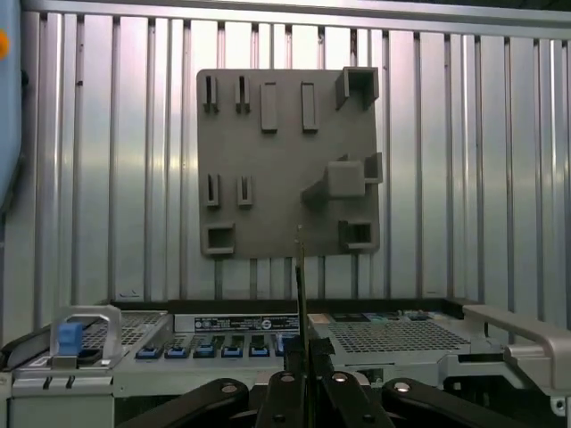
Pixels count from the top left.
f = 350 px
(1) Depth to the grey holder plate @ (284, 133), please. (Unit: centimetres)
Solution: Estimated at 40.6 centimetres.
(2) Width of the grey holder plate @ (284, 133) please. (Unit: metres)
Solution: 0.201 metres wide.
